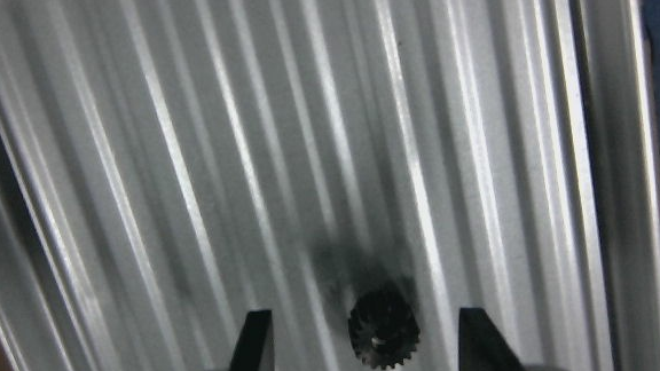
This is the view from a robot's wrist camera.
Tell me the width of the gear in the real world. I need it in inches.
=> 0.8 in
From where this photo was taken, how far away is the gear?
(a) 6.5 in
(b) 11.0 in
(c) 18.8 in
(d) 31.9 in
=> a
